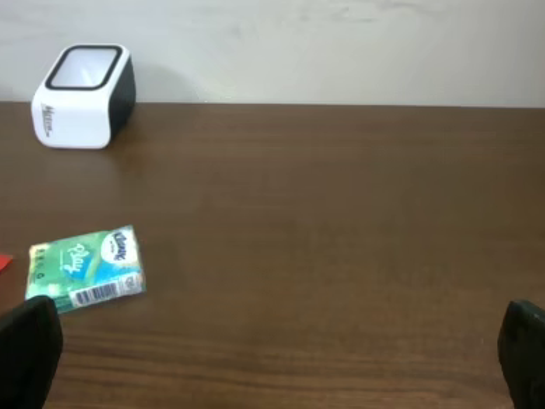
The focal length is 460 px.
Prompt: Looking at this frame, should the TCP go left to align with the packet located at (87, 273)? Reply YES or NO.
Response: YES

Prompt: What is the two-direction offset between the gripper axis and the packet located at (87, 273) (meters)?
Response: 0.132 m left, then 0.132 m down

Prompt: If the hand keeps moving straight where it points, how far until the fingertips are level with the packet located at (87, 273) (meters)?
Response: 0.176 m

